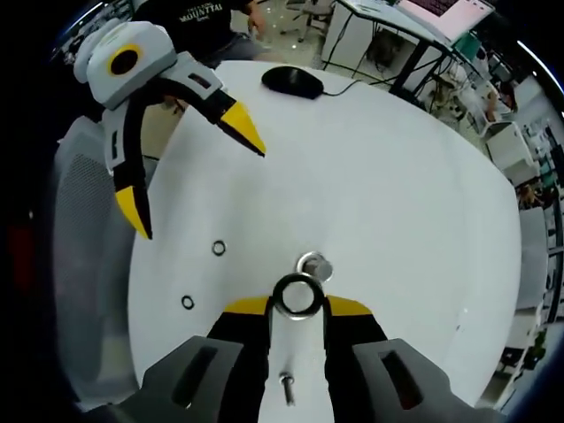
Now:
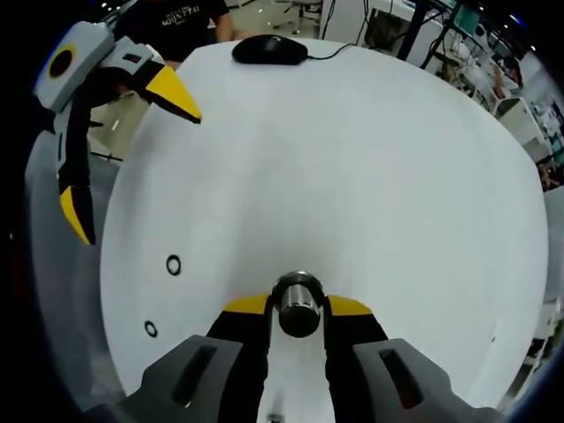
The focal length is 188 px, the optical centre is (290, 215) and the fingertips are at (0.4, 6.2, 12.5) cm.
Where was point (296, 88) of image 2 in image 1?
[314, 122]
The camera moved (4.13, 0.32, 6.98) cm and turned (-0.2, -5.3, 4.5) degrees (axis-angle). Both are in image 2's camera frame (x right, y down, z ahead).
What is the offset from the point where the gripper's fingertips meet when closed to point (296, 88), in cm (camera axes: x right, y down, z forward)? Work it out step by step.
Same point in image 1: (314, 122)
Lens distortion: too large to triangulate
Depth by eye ~ 18.3 cm
Right of the camera ~ 0.7 cm
Down from the camera ~ -14.7 cm
From the fingertips = (right, down, depth) - fingertips = (0.7, -14.7, 18.3) - (0.4, 6.2, 12.5) = (0.3, -20.9, 5.8) cm
Is that point where the fingertips would close? no
